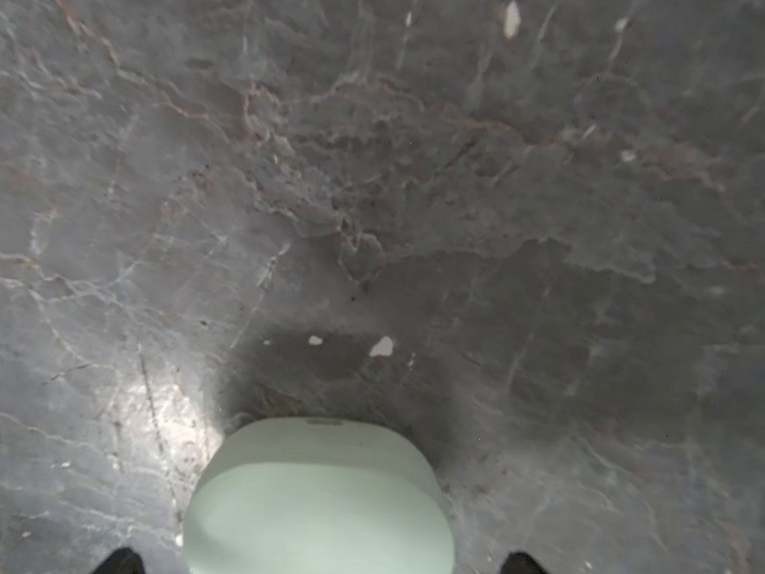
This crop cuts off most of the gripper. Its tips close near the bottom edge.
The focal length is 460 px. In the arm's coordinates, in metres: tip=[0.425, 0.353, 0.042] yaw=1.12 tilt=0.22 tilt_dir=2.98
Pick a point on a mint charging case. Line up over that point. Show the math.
Mint charging case: pixel (319, 540)
Going straight down, the gripper lands at: (319, 553)
Error right in the image ≈ 0.000 m
Error up in the image ≈ 0.003 m
Image right, in the arm's axes = (cos(yaw), sin(yaw)) = (cos(1.12), sin(1.12)) = (0.436, 0.900)
Image up, in the arm's axes = (-sin(yaw), cos(yaw)) = (-0.900, 0.436)
Move = error right * image right + error up * image up = 0.000 * (0.436, 0.900) + 0.003 * (-0.900, 0.436) = (-0.003, 0.001) m
Goal = tip + move = (0.425, 0.353) + (-0.003, 0.001) = (0.422, 0.354) m
Distance to move = sqrt((-0.003)^2 + 0.001^2) = 0.003 m
Already lined up (within 0.02 m)? 0.003 < 0.02, so yes
